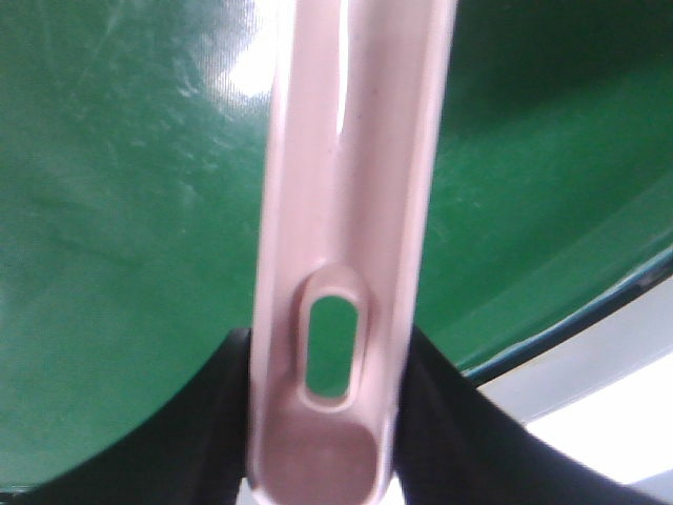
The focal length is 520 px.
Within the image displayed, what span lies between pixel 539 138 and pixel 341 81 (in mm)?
109

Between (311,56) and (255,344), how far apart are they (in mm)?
58

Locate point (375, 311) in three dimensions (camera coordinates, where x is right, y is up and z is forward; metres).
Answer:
(0.011, -0.017, 0.108)

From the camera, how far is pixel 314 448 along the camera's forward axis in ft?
0.357

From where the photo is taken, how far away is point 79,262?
0.270 m

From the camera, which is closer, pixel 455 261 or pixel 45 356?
pixel 455 261

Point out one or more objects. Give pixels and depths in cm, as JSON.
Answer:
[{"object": "handle", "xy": [348, 209], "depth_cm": 11.0}]

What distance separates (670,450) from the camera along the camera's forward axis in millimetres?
212

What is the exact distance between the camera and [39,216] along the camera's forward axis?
259 millimetres

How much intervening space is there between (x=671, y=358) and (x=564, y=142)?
0.278 ft

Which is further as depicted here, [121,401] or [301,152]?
[121,401]

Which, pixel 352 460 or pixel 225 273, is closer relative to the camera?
pixel 352 460

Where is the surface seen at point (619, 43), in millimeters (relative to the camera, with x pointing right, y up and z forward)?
(94, 59, 166)

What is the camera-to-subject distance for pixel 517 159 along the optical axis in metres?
0.193

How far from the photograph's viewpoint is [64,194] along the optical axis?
0.815 feet

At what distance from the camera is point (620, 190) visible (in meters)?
0.193

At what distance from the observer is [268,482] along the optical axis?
105 millimetres

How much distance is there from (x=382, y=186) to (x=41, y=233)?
0.722ft
